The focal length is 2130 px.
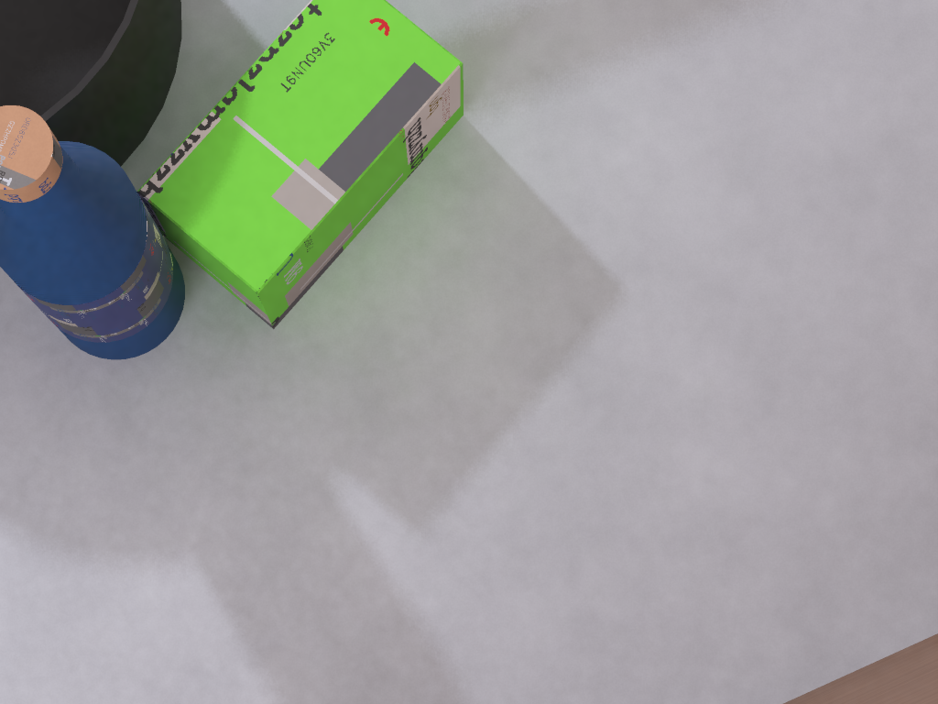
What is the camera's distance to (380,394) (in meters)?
0.945

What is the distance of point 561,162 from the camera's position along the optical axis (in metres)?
0.965

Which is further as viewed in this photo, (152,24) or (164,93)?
(164,93)

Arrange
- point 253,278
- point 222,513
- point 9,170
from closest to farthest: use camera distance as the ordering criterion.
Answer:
1. point 9,170
2. point 253,278
3. point 222,513

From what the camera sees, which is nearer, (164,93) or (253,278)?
(253,278)

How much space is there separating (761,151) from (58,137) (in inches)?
12.42

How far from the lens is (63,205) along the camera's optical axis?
76.3cm

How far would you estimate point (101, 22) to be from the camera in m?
0.972

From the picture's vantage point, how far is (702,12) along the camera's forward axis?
0.979 metres

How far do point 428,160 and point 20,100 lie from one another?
0.187 meters

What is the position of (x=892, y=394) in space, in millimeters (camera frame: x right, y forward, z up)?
(188, 945, -19)

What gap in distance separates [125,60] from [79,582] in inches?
9.00

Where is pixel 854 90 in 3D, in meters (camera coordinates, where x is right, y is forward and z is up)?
(0.176, 0.972, 0.119)

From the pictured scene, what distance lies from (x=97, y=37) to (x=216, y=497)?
0.218 m

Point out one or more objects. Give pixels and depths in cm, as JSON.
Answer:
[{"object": "box", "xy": [306, 149], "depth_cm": 88.9}]

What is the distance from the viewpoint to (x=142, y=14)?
2.860 ft

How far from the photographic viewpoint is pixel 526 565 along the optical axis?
93.0cm

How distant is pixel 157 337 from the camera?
937 mm
